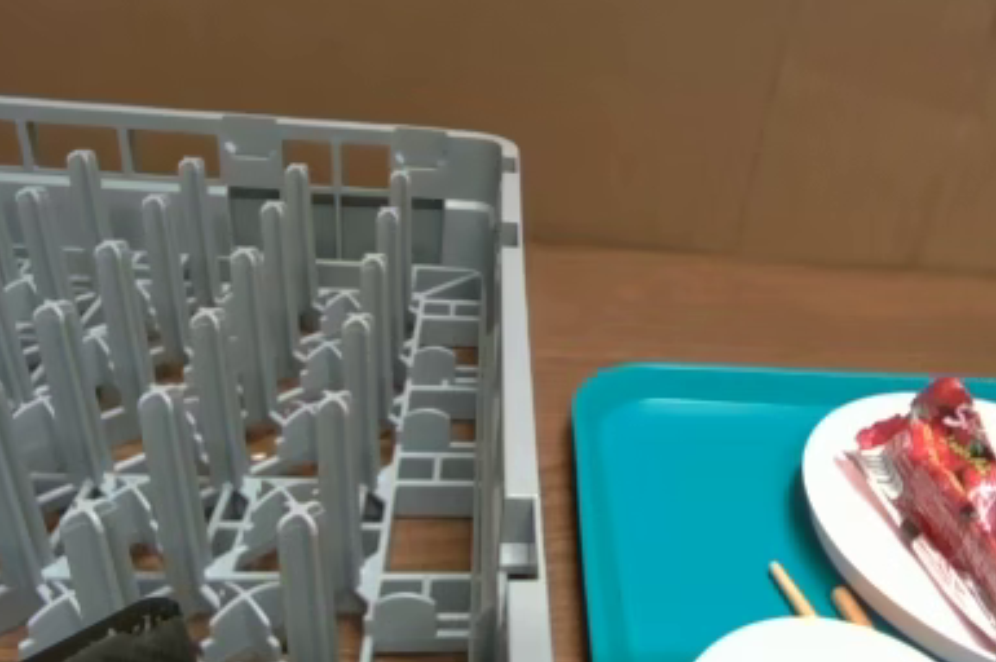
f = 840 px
To approach the thin wooden stick @ (779, 575) from its side facing away from the gripper, should you come in from the right or left, in the camera's view?
right
Gripper's leading side when heading for the thin wooden stick @ (779, 575), camera view: right or left?
right
Of left or right, which half of the picture lacks the part of the grey dish rack @ (117, 360)?
right
